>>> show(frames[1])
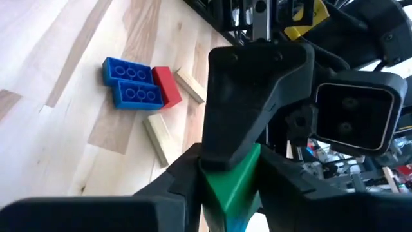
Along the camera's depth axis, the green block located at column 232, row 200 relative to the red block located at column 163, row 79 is closer.
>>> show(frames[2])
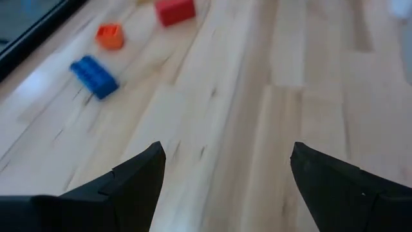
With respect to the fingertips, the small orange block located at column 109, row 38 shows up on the left side of the frame.
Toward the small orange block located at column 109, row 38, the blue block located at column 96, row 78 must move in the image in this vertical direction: up.
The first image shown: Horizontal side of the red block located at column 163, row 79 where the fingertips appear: right
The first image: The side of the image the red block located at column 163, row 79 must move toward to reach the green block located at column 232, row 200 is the right.
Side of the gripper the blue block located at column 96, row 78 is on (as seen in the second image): left
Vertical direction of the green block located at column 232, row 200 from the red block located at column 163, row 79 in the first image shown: down
